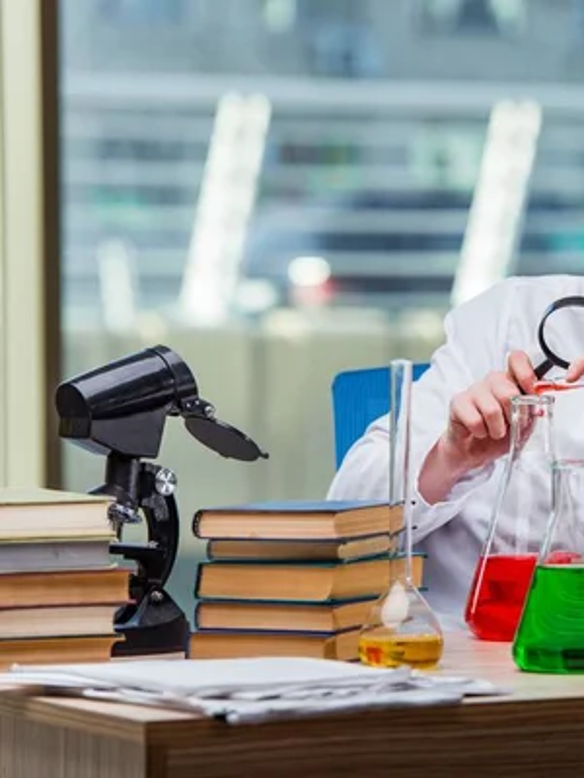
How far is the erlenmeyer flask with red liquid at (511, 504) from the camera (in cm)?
245.2
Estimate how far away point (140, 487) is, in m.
2.56
